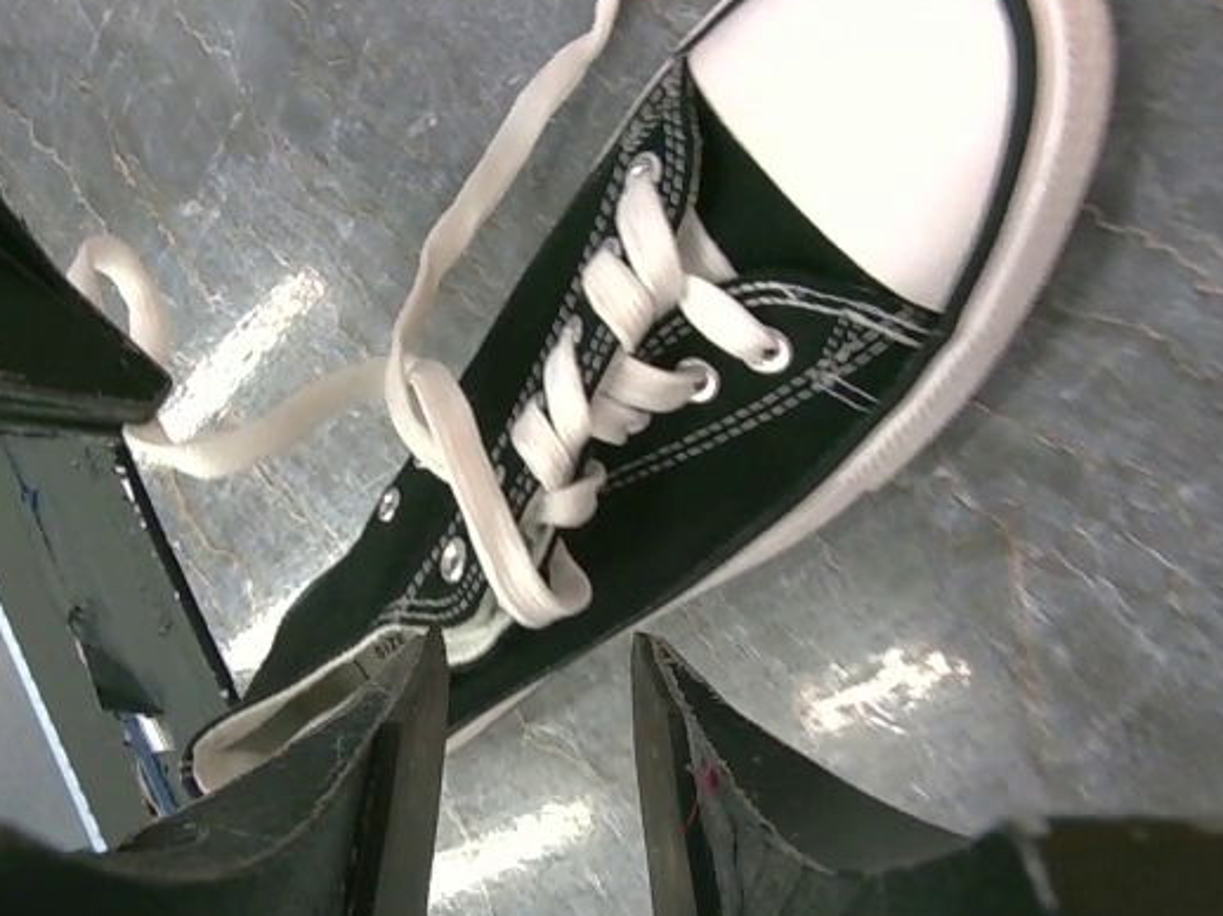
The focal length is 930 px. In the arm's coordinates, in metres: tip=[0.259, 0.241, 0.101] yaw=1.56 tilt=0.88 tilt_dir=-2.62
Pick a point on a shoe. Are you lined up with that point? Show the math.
Shoe: at (808, 241)
Spot straight below the gripper: (696, 592)
Offset right in the picture ≈ 0.028 m
Offset up in the picture ≈ 0.069 m
Picture right, in the arm's axes = (cos(yaw), sin(yaw)) = (cos(1.56), sin(1.56)) = (0.011, 1.000)
Picture up, in the arm's axes = (-sin(yaw), cos(yaw)) = (-1.000, 0.011)
Move = offset right × picture right + offset up × picture up = 0.028 × (0.011, 1.000) + 0.069 × (-1.000, 0.011) = (-0.069, 0.029) m
New position = tip + move = (0.259, 0.241) + (-0.069, 0.029) = (0.190, 0.270) m
Length of the move = √((-0.069)² + 0.029²) = 0.075 m
Lined up (within 0.02 m)? 0.075 ≥ 0.02, so no
